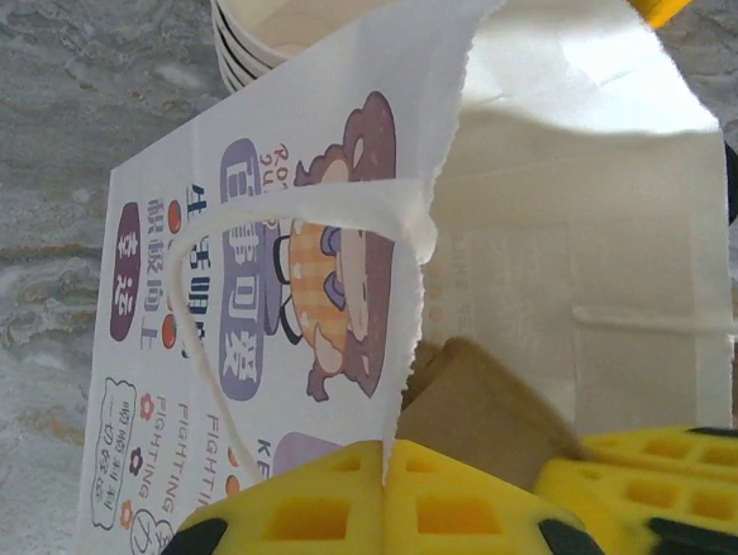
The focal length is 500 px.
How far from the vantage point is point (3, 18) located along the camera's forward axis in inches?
14.13

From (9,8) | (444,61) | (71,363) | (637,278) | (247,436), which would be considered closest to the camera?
(444,61)

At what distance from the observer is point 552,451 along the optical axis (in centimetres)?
13.7

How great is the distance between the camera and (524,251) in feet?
0.715

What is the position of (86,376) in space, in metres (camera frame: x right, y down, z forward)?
(-0.191, 0.067, 0.335)

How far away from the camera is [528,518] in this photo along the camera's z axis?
6.2 cm

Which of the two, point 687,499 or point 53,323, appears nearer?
point 687,499

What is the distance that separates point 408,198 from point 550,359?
0.501 ft

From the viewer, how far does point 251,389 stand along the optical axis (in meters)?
0.139

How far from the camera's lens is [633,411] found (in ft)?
0.651

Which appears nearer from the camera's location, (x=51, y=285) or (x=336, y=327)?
(x=336, y=327)

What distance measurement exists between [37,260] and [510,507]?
1.215ft

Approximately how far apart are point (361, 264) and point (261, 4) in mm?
221

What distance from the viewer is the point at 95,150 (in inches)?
14.09

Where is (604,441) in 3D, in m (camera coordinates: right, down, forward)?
(0.066, 0.046, 0.136)

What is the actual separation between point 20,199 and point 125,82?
0.112 m

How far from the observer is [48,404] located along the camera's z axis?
328 mm

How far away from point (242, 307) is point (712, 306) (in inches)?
6.88

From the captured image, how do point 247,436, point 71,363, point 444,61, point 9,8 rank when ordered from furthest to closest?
point 9,8
point 71,363
point 247,436
point 444,61

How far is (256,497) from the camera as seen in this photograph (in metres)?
0.069

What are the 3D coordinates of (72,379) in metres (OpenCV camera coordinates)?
(-0.199, 0.069, 0.333)

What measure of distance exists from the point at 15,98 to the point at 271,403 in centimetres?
35.3

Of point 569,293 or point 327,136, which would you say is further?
point 569,293
